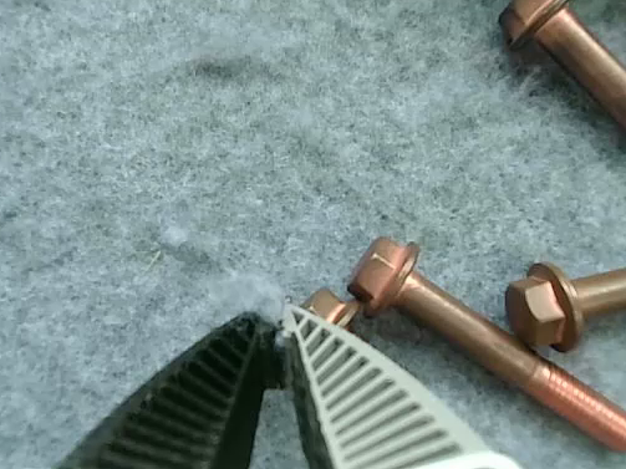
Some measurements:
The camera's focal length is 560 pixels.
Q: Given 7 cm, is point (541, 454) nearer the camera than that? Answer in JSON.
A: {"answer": false}
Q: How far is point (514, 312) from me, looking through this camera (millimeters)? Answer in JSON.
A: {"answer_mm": 129}
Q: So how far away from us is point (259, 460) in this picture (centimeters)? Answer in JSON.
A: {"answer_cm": 13.5}
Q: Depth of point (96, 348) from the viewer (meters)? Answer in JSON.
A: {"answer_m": 0.139}
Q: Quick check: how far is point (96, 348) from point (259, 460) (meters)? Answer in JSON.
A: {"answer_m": 0.048}
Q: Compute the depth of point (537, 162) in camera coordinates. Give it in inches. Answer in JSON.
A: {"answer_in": 5.5}
